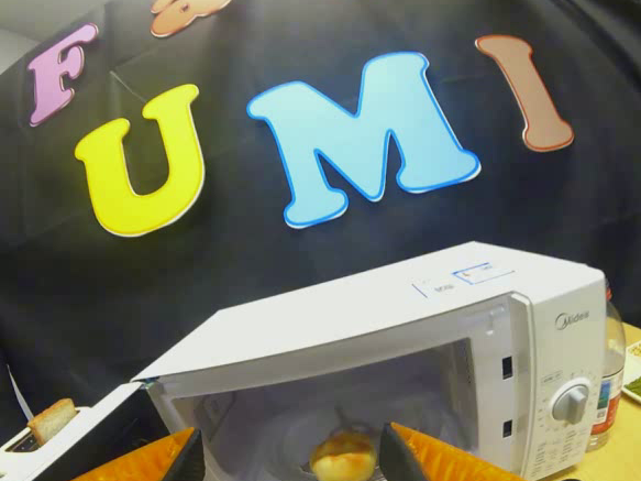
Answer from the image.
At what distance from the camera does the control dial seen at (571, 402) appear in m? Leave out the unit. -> 0.209
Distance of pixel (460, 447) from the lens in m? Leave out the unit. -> 0.296
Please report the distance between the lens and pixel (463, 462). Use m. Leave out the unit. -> 0.094
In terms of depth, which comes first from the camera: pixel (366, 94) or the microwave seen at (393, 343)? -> microwave seen at (393, 343)
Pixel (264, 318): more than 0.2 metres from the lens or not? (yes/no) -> yes
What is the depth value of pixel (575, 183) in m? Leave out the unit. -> 0.575
